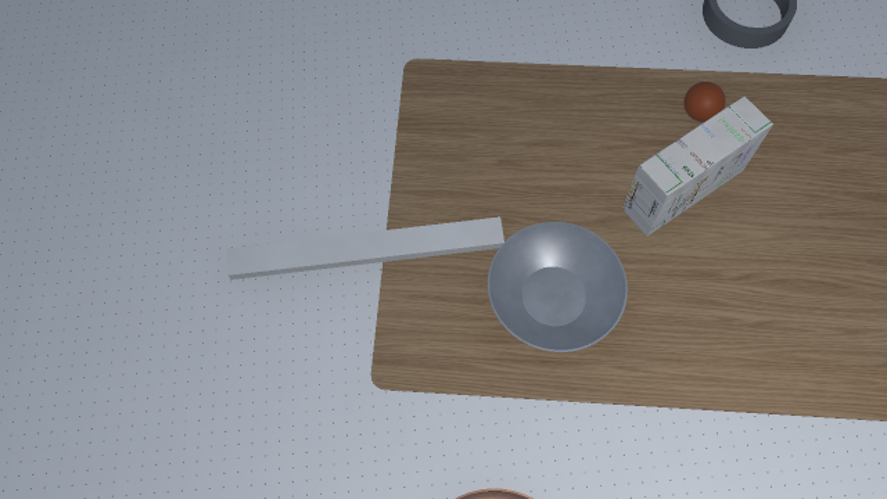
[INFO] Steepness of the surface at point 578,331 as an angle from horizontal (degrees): 39
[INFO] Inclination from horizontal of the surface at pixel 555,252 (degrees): 37
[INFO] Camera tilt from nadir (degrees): 24
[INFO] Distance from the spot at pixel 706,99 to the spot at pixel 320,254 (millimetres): 402
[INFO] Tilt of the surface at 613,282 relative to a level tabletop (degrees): 46
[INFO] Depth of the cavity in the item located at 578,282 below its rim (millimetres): 29
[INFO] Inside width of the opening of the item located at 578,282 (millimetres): 121
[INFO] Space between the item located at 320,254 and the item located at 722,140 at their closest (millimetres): 119
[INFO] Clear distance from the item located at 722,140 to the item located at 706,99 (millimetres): 20
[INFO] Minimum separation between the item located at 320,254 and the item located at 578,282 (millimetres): 15
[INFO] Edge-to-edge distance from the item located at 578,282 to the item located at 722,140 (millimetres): 47
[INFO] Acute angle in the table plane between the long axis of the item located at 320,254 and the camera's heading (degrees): 86
